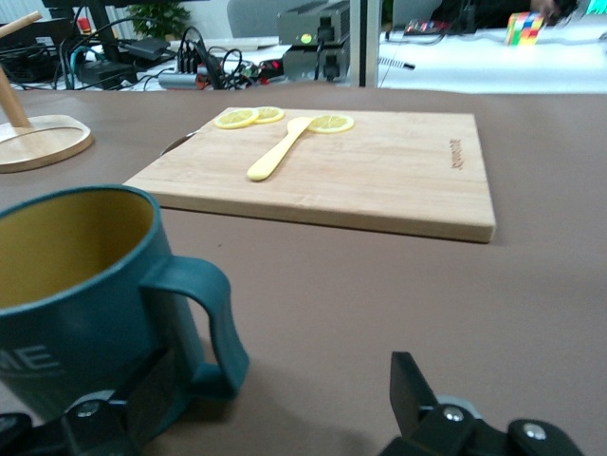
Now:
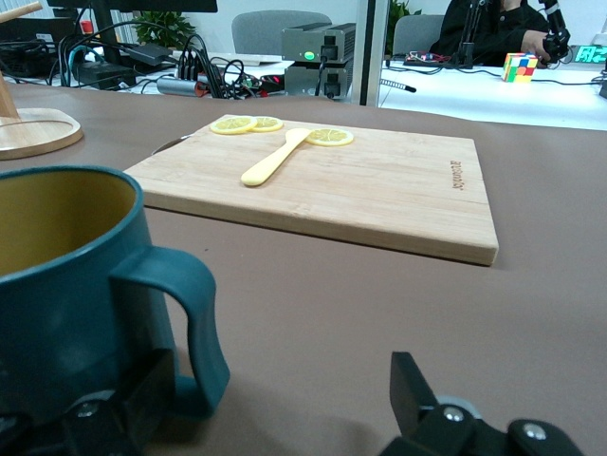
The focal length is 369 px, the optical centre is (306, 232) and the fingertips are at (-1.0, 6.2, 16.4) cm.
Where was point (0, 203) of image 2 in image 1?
[33, 227]
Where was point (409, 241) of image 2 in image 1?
[409, 225]
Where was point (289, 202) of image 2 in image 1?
[294, 194]
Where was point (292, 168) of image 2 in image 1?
[295, 159]
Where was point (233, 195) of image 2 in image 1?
[241, 191]
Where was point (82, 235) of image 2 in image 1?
[110, 250]
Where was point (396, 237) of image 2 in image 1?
[398, 222]
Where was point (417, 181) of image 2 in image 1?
[417, 164]
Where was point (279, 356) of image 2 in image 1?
[293, 340]
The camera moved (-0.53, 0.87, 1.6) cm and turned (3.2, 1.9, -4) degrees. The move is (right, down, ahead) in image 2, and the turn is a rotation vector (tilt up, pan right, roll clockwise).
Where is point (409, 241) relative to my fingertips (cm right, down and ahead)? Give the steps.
Match in image 1: (409, 225)
Lens distortion: small
Corrected for the turn = (409, 225) rotated by (-3.2, -1.9, 4) degrees = (396, 252)
Shift in x = 396 - 409 = -13 px
Pixels from centre = 396 - 306 = 90 px
Depth = (focal length * move right - pixels from centre * move ahead) / shift = (369 * (-0.53) - 90 * 1.6) / (-13) = (-195.57 - 144) / (-13) = -339.57 / (-13) = 26.1 cm
Right of the camera = (x - centre x) * depth / focal length = (409 - 306) * 26.1 / 369 = 7.3 cm
Down from the camera = (y - centre y) * depth / focal length = (241 - 232) * 26.1 / 369 = 0.6 cm
Offset = (right, down, depth) - fingertips = (7.3, 0.6, 26.1) - (-1.0, 6.2, 16.4) = (8.3, -5.6, 9.7) cm
Between the fingers? no
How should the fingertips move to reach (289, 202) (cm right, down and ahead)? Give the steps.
Match in image 1: (294, 194)
Lens distortion: small
Corrected for the turn = (294, 194) rotated by (-3.2, -1.9, 4) degrees = (284, 214)
Shift in y = 214 - 202 = 12 px
Pixels from centre = 214 - 232 = -18 px
Depth = (focal length * move down - pixels from centre * move ahead) / shift = (369 * 0.87 - (-18) * 1.6) / 12 = (321.03 - (-28.8)) / 12 = 349.83 / 12 = 29.2 cm
Right of the camera = (x - centre x) * depth / focal length = (289 - 306) * 29.2 / 369 = -1.3 cm
Down from the camera = (y - centre y) * depth / focal length = (202 - 232) * 29.2 / 369 = -2.4 cm
Offset = (right, down, depth) - fingertips = (-1.3, -2.4, 29.2) - (-1.0, 6.2, 16.4) = (-0.3, -8.6, 12.8) cm
Between the fingers? no
